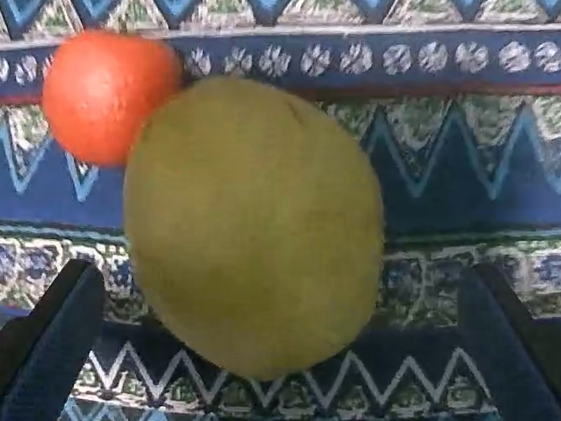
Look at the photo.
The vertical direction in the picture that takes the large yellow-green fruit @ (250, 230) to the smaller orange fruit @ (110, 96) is up.
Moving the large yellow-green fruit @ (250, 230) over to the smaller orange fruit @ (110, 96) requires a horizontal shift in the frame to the left.
